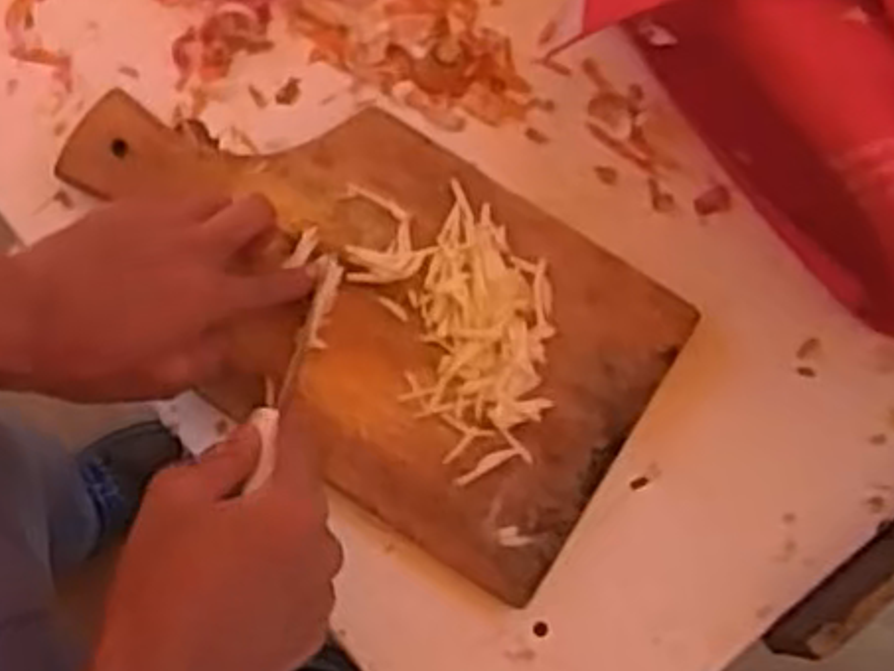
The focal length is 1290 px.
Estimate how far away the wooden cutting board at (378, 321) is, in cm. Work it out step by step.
Edge pixels: (77, 122), (613, 463)
True size ≈ 30.2 cm
Apparent size = √((613 - 77)² + (463 - 122)²) = 635 px
Distance = focal length · true size / apparent size = 1290 · 30.2 / 635 = 61.4 cm
